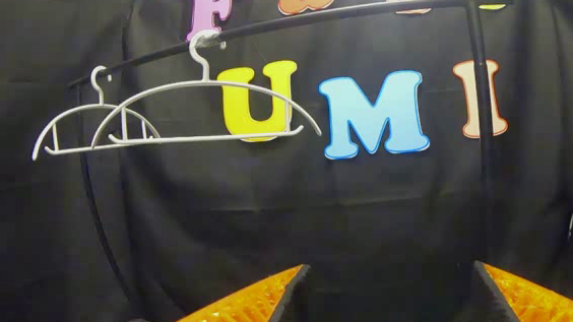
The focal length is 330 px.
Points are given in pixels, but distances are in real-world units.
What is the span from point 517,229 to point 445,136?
0.482 meters

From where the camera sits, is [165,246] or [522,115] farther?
[165,246]

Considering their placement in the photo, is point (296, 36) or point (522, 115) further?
point (296, 36)

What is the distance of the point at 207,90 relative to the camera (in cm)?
120.7

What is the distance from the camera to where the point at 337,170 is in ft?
3.564

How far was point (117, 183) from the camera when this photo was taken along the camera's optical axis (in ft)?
4.322

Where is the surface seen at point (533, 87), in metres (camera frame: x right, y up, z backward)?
(0.818, 0.276, -0.830)

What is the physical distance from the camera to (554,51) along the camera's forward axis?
0.769 metres

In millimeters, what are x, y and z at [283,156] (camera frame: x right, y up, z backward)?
(-10, 15, -1138)

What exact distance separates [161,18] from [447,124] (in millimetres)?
1289

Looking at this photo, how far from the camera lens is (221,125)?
1.198 m

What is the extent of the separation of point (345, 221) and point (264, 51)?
2.474 feet

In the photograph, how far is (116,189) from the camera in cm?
130.7

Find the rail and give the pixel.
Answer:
(308,20)

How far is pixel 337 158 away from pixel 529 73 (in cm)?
76.2

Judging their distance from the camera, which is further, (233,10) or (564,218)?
(233,10)

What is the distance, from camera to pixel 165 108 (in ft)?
4.082

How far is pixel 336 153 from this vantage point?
42.60 inches
